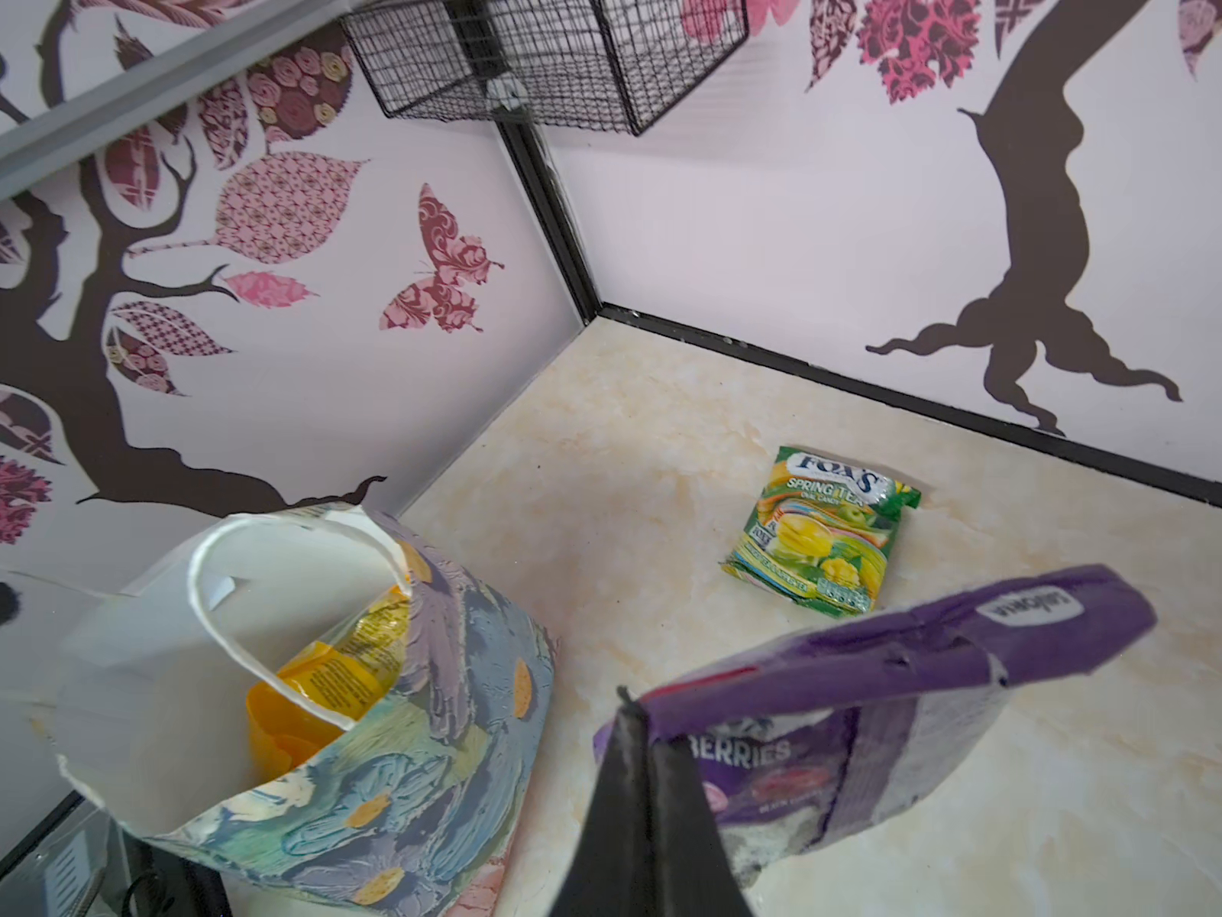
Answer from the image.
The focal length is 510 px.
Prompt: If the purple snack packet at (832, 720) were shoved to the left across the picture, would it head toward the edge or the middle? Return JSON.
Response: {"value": "the middle"}

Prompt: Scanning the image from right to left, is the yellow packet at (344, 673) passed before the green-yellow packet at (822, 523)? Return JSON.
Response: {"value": "no"}

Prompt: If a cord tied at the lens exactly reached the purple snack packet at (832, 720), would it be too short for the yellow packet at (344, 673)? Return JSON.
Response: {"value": "yes"}

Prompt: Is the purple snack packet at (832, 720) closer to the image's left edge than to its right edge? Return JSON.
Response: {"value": "no"}

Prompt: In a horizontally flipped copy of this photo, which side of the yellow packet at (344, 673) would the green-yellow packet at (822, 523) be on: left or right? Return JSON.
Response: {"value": "left"}

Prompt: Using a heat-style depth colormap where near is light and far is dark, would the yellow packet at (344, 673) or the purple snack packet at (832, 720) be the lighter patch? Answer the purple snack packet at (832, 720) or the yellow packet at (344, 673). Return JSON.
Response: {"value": "the purple snack packet"}

